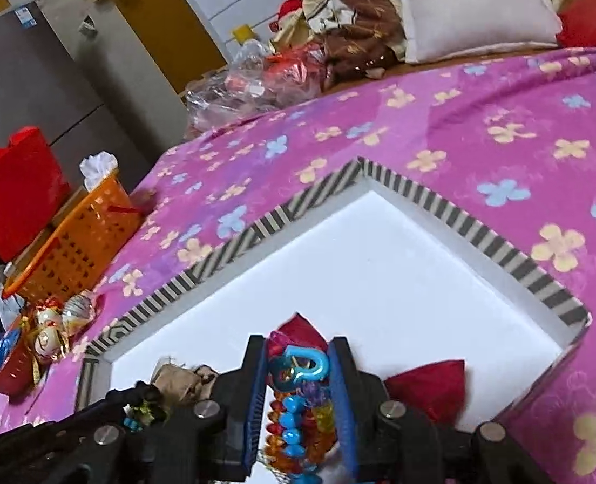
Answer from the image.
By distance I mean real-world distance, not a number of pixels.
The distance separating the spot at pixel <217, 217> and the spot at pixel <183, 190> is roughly 21.0 centimetres.
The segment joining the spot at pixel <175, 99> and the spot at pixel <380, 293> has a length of 150.0 centimetres.
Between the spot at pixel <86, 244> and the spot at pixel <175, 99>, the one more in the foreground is the spot at pixel <86, 244>.
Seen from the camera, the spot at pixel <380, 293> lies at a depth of 21.0 centimetres.
